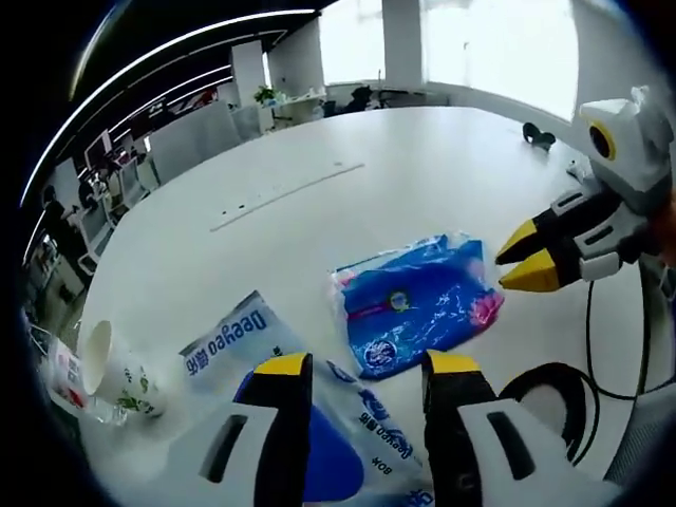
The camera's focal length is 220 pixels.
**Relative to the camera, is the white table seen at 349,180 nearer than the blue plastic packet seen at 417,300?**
No.

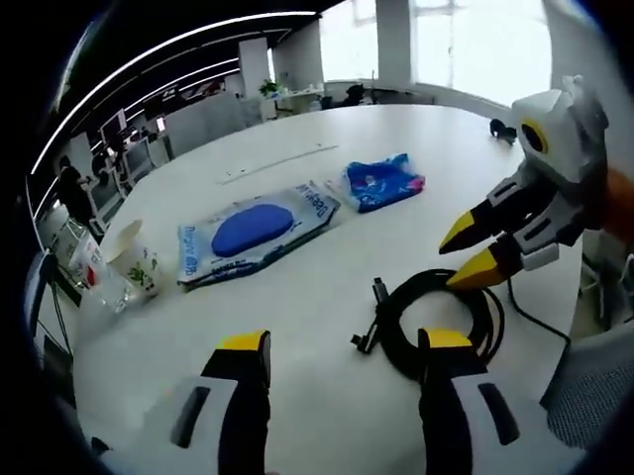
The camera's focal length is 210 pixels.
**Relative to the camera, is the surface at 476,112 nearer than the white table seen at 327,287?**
No.

